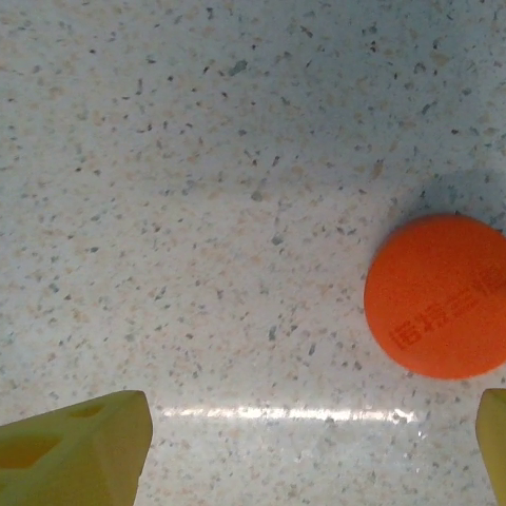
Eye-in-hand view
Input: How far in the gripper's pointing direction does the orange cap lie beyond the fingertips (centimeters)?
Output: 3.8 cm.
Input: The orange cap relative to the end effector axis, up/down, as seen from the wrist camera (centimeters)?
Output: Up by 0.7 cm.
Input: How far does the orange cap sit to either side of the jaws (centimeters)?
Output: Right by 4.2 cm.
